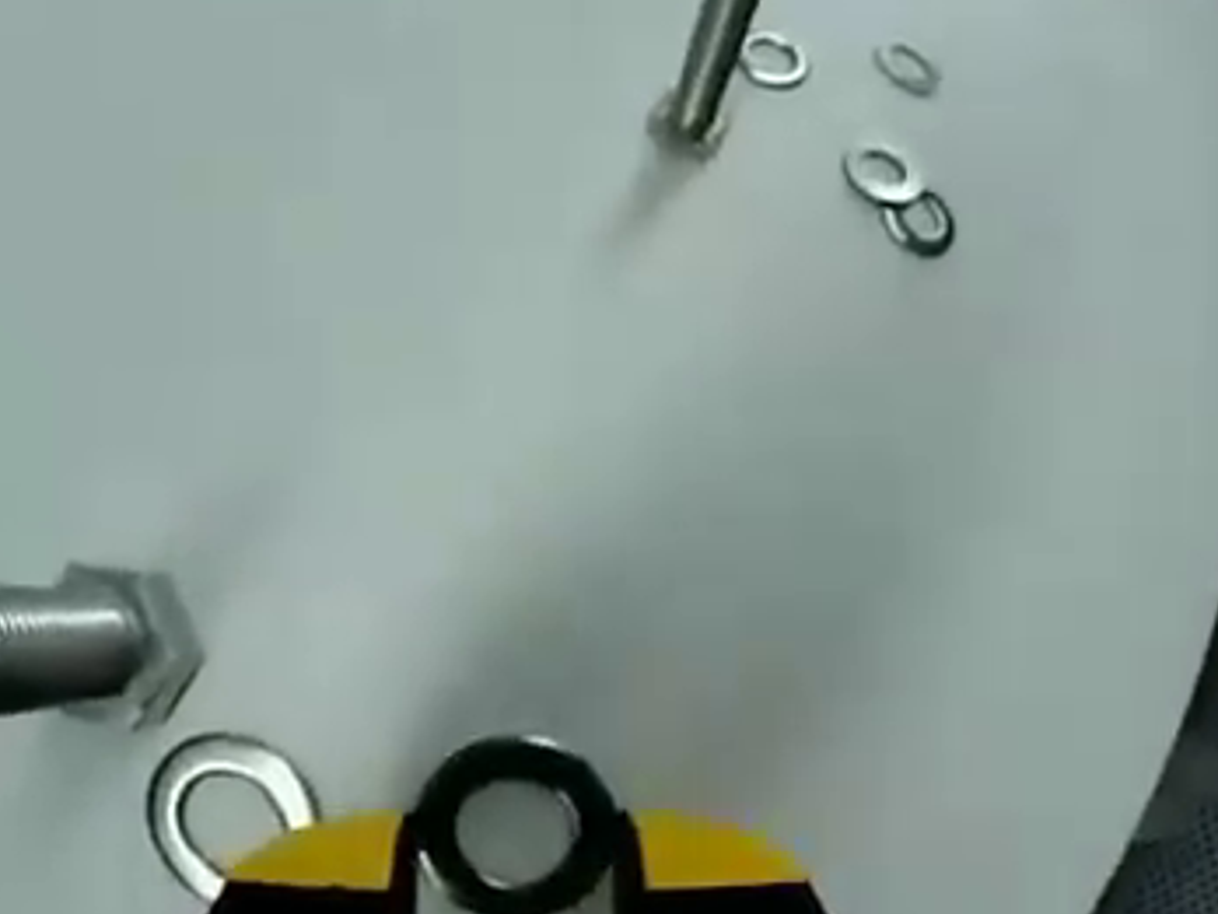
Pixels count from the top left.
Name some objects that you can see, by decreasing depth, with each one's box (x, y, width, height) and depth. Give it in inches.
- silver metal washer: [872, 42, 70, 56], 5.9 in
- silver metal washer: [738, 32, 70, 59], 5.8 in
- silver metal washer: [844, 140, 84, 70], 5.6 in
- silver metal washer: [882, 189, 74, 70], 5.5 in
- silver metal washer: [147, 732, 171, 168], 4.9 in

